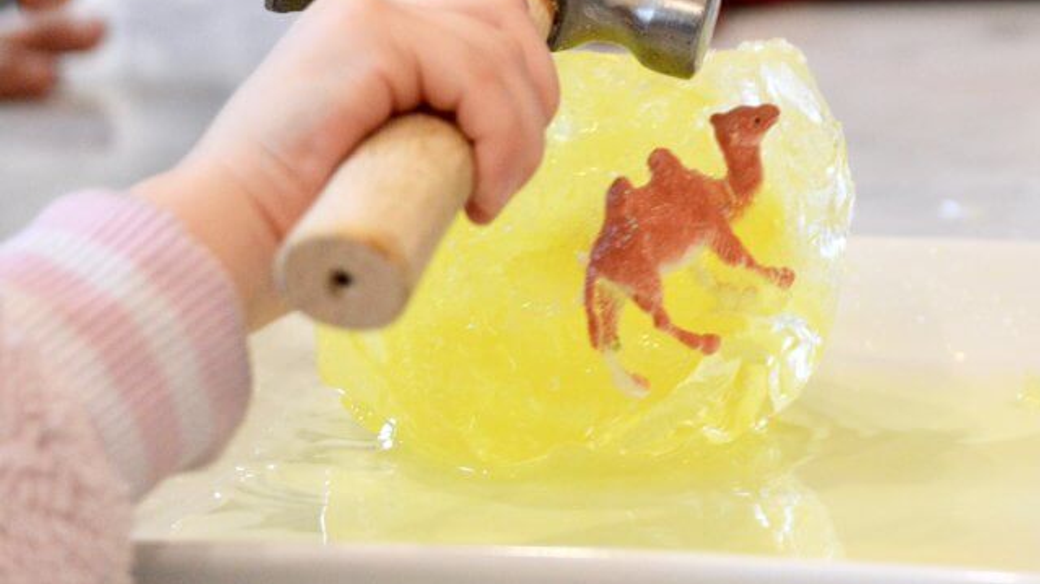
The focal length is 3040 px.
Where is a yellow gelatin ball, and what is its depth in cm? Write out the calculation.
Pixel: (627, 277)
Endpoints: (393, 443), (837, 126)
Size in the image = √((837 − 393)² + (443 − 126)²) = 546 px
True size ≈ 12.3 cm
Depth = focal length × true size ÷ size in the image = 3040 × 12.3 ÷ 546 = 68.5 cm
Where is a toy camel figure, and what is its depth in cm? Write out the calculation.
Pixel: (674, 235)
Endpoints: (596, 348), (769, 104)
Size in the image = √((769 − 596)² + (348 − 104)²) = 299 px
True size ≈ 6.6 cm
Depth = focal length × true size ÷ size in the image = 3040 × 6.6 ÷ 299 = 67.1 cm
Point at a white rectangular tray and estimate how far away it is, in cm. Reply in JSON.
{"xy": [853, 511], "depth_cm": 64.8}
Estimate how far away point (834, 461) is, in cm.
67.8
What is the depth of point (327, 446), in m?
0.694
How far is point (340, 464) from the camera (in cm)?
68.2
